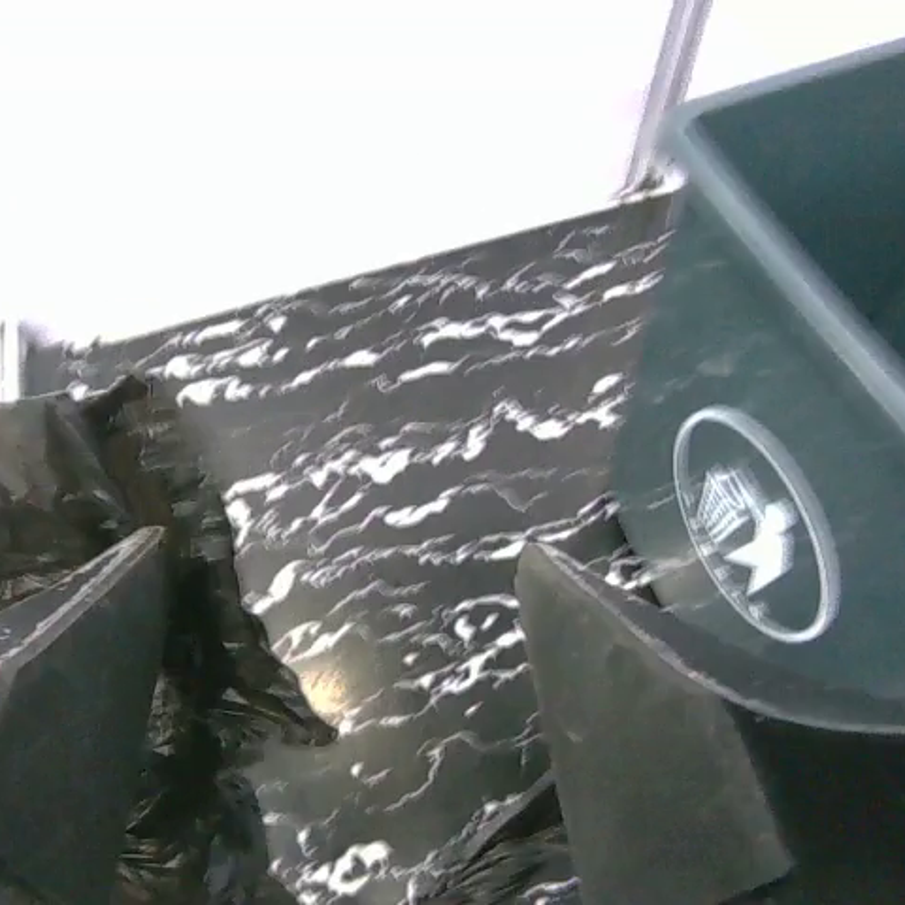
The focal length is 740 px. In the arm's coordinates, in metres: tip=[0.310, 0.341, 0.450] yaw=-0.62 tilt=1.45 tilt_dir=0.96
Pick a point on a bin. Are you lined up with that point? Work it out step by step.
Bin: at (779, 457)
Going straight down, the gripper lands at: (401, 825)
Error right in the picture ≈ 0.193 m
Error up in the picture ≈ 0.125 m
Picture right, in the arm's axes = (cos(yaw), sin(yaw)) = (cos(-0.62), sin(-0.62)) = (0.814, -0.581)
Picture up, in the arm's axes = (-sin(yaw), cos(yaw)) = (0.581, 0.814)
Move = error right × picture right + error up × picture up = 0.193 × (0.814, -0.581) + 0.125 × (0.581, 0.814) = (0.230, -0.010) m
Target = tip + move = (0.310, 0.341) + (0.230, -0.010) = (0.540, 0.331) m
Distance to move = √(0.230² + (-0.010)²) = 0.230 m
Lined up (within 0.02 m)? 0.230 ≥ 0.02, so no
